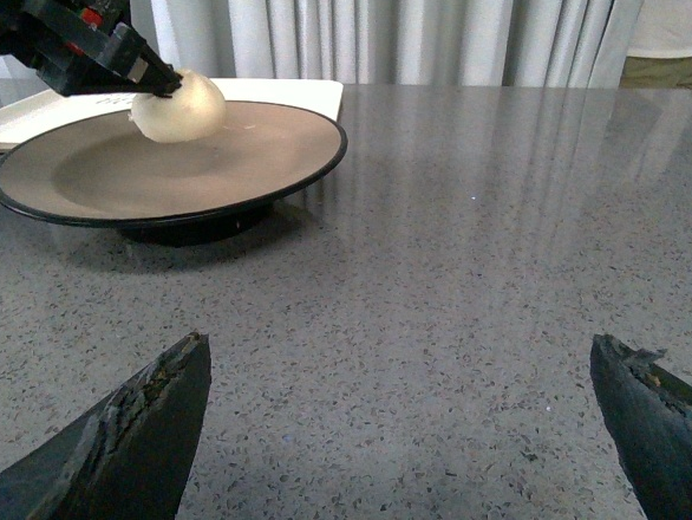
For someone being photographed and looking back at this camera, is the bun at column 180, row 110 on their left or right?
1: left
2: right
2
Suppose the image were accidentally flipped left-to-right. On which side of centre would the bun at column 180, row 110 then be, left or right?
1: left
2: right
2
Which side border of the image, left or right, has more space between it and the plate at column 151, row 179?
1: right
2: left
1
